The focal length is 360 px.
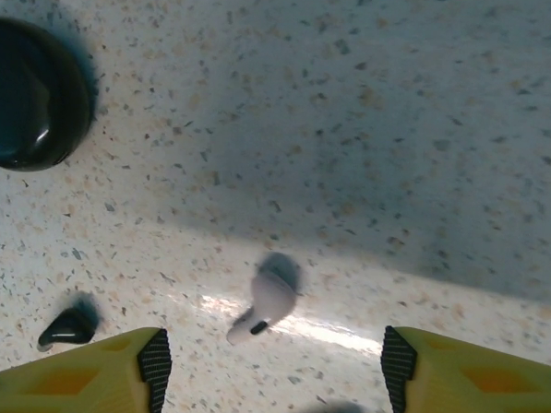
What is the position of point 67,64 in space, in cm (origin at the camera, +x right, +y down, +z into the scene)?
(-6.7, -4.5, 11.4)

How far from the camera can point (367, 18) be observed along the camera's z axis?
0.102 m

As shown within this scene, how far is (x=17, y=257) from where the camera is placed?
0.149 m

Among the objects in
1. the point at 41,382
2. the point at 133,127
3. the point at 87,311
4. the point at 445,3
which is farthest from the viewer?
the point at 87,311

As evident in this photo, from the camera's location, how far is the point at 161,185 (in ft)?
0.416

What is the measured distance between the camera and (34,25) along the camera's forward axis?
0.113 m

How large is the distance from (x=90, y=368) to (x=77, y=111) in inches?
3.33

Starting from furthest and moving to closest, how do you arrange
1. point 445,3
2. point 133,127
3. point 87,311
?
point 87,311 → point 133,127 → point 445,3

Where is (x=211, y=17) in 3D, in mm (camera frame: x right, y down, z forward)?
(-20, -59, 111)

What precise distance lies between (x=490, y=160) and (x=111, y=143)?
0.402 feet

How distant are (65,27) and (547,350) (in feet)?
0.617

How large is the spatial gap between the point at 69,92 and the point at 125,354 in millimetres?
86

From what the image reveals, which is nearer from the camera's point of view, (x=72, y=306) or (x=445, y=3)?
(x=445, y=3)

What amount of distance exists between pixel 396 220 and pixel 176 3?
9.6cm

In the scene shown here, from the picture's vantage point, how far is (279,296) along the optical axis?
4.62 inches

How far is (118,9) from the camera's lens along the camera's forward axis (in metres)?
0.117

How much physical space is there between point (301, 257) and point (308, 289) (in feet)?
0.037

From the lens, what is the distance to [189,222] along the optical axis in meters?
0.127

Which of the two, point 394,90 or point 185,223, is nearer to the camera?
point 394,90

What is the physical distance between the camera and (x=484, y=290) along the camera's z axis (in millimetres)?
110

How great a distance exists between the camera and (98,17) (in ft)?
0.392

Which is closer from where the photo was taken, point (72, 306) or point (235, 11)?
point (235, 11)

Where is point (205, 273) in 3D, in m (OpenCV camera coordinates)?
(-0.025, 0.024, 0.130)
